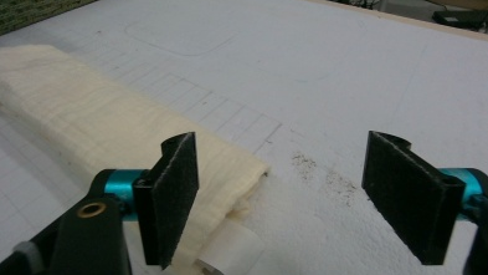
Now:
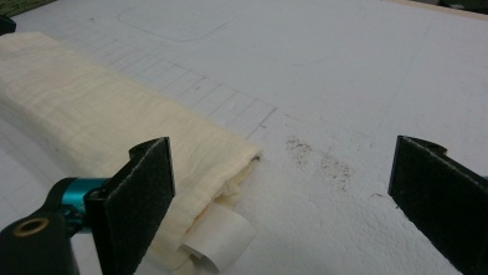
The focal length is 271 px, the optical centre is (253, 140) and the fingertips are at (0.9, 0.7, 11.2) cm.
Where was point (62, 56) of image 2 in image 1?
[74, 70]
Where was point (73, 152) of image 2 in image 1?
[89, 167]
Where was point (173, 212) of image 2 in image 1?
[190, 229]
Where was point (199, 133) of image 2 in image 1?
[209, 150]
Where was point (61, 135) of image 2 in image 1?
[77, 150]
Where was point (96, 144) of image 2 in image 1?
[111, 160]
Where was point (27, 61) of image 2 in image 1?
[41, 74]
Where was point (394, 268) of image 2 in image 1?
out of view
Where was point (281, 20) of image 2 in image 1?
[284, 36]
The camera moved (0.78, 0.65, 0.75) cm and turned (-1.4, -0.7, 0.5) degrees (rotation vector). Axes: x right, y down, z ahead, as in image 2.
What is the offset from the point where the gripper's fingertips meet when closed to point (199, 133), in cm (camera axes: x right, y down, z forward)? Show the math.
Match in image 1: (209, 150)
Lens distortion: small
Without the rotation = (209, 150) rotated by (1.4, 0.7, -0.5) degrees = (212, 144)
Shift in x = 212 - 199 = 13 px
Pixels from centre = 212 - 253 = -41 px
Depth = (focal length · move right - pixels from centre · move ahead) / shift = (271 · 0.78 - (-41) · 0.75) / 13 = (211.38 - (-30.75)) / 13 = 242.13 / 13 = 18.6 cm
Right of the camera = (x - centre x) · depth / focal length = (199 - 253) · 18.6 / 271 = -3.7 cm
Down from the camera = (y - centre y) · depth / focal length = (133 - 140) · 18.6 / 271 = -0.5 cm
Offset = (right, down, depth) - fingertips = (-3.7, -0.5, 18.6) - (0.9, 0.7, 11.2) = (-4.6, -1.2, 7.4) cm
If I closed now, would that point be between the fingertips? no
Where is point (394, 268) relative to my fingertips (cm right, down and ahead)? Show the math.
Match in image 1: out of view, so can't triangulate
Estimated depth ≈ 13.5 cm
Right of the camera = (x - centre x) · depth / focal length = (394 - 253) · 13.5 / 271 = 7.0 cm
Down from the camera = (y - centre y) · depth / focal length = (268 - 140) · 13.5 / 271 = 6.4 cm
Offset = (right, down, depth) - fingertips = (7.0, 6.4, 13.5) - (0.9, 0.7, 11.2) = (6.1, 5.7, 2.3) cm
If I closed now, would that point be between the fingertips? no
